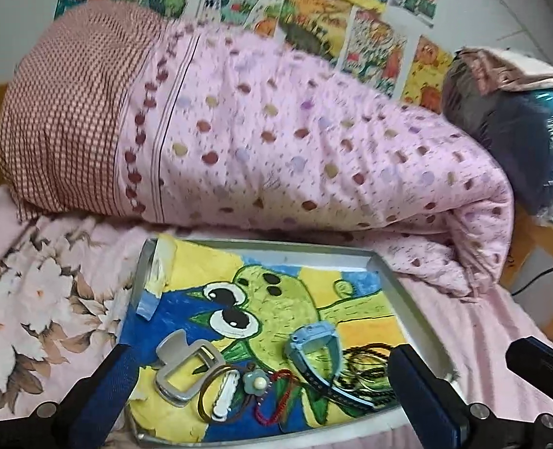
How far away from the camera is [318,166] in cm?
37.4

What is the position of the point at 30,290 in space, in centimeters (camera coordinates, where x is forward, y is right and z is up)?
(25.1, -28.9, -6.7)

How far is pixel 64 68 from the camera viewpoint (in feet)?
1.019

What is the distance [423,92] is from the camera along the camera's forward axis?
3.763ft

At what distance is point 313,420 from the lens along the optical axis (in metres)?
0.229

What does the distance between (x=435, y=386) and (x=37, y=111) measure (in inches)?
19.19

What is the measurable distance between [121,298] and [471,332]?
0.517 metres

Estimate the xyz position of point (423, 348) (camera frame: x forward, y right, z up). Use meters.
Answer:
(0.337, 0.201, -0.159)

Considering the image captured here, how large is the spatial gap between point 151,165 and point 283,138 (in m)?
0.170

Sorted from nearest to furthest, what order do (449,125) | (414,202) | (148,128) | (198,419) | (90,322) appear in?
(198,419)
(90,322)
(148,128)
(414,202)
(449,125)

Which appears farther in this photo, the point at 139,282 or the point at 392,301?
the point at 392,301

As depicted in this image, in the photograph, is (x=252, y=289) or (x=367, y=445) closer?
(x=367, y=445)

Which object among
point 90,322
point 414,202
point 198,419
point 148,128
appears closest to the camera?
point 198,419

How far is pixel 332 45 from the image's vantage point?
97.2cm

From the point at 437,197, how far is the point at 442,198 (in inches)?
0.50

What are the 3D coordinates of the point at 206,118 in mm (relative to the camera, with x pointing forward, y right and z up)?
(366, -90, 142)

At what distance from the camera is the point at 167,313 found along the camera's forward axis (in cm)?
29.6

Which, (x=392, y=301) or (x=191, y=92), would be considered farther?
(x=392, y=301)

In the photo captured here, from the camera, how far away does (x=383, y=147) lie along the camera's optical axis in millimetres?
392

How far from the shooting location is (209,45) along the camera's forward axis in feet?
1.308

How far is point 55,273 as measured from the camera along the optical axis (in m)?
0.291

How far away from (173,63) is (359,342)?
451 millimetres

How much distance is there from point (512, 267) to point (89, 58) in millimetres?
904
